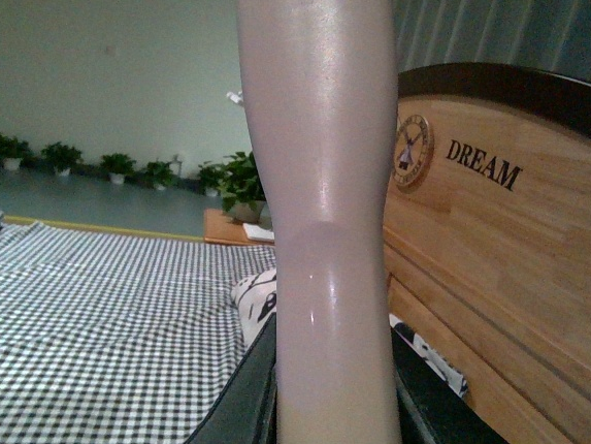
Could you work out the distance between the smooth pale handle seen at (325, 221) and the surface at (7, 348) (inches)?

Approximately 37.7in

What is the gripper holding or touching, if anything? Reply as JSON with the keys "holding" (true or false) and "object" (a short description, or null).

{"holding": true, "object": "smooth, pale pinkish-white handle-like object"}

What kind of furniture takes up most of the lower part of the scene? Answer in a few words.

A bed with a wooden headboard

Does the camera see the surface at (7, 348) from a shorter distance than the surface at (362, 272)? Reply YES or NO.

NO

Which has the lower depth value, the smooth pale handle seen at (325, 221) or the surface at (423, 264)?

The smooth pale handle seen at (325, 221)

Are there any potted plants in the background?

Yes, there are several green potted plants in the background.

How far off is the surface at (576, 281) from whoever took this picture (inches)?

Approximately 20.3in

